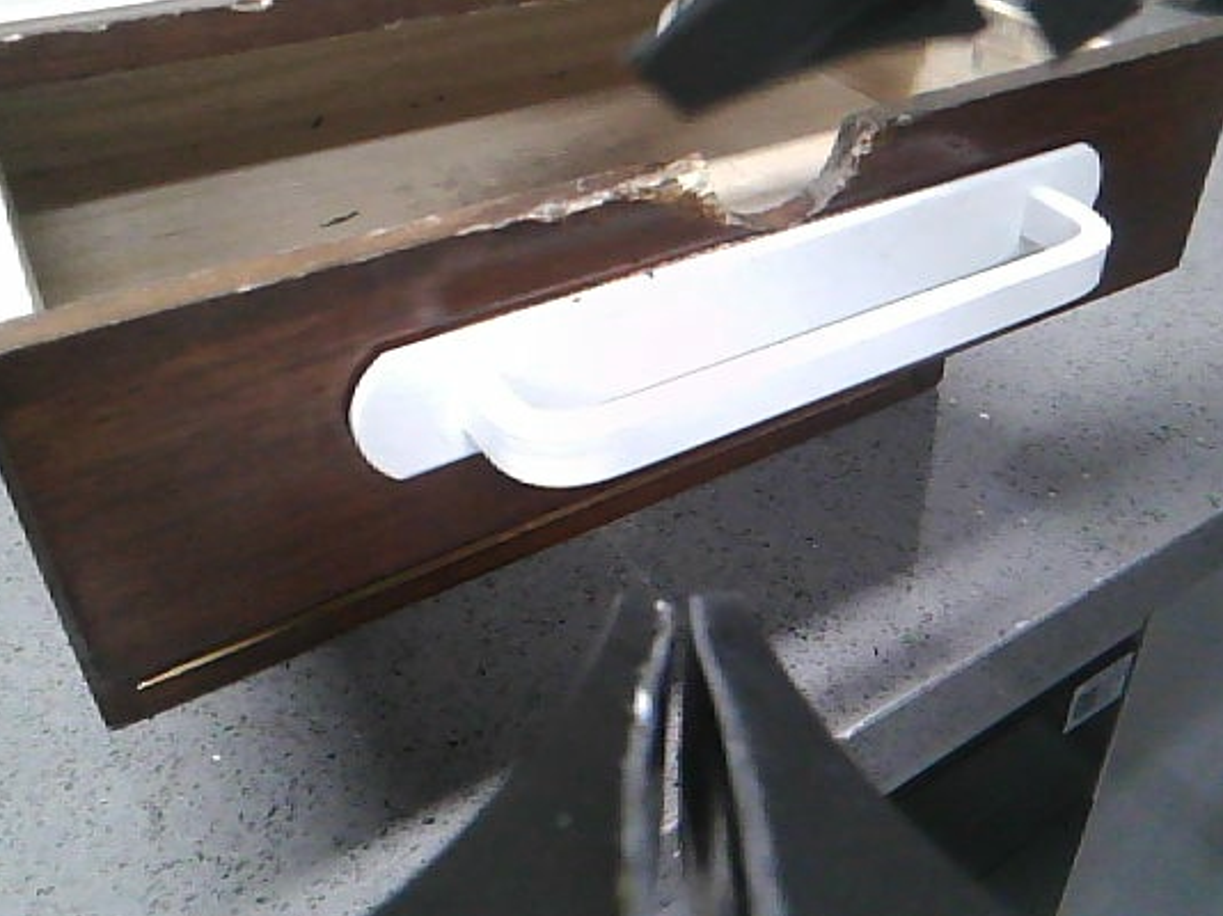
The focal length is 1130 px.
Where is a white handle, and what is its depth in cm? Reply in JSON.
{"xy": [537, 388], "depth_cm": 23.4}
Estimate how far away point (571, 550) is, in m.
0.422
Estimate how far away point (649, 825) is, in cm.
7.6
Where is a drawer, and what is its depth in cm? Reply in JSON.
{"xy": [223, 204], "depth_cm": 37.6}
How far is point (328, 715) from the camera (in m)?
0.361
